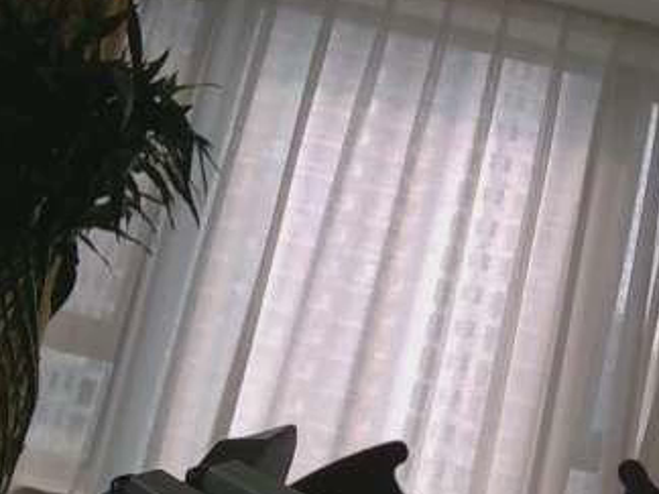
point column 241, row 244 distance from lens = 256.1 cm
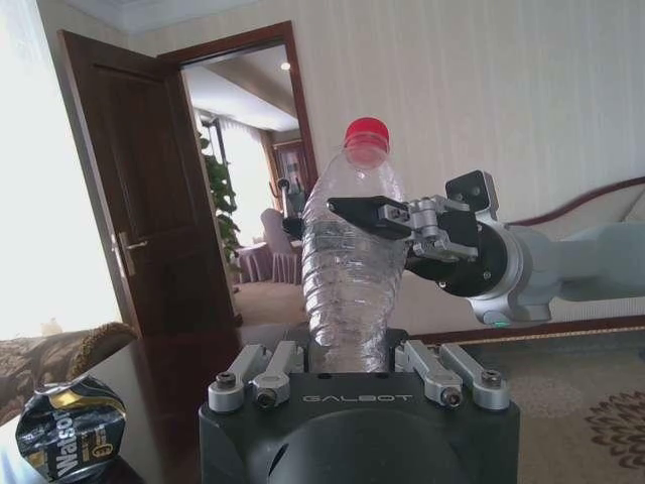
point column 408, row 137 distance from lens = 235.1 cm
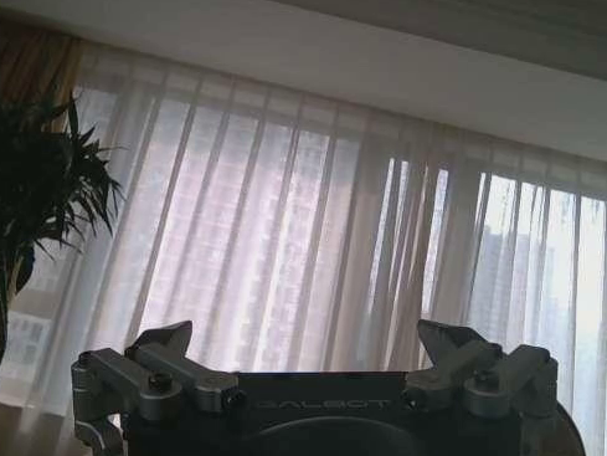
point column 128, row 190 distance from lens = 241.4 cm
